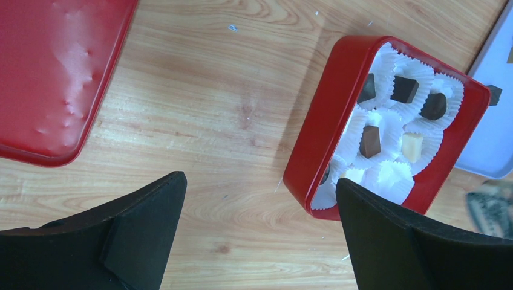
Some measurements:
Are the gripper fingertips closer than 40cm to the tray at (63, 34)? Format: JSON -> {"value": true}
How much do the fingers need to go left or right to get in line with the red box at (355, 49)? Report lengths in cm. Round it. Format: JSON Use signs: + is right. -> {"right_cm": 8}
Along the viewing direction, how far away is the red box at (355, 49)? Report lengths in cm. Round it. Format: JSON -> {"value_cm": 23}
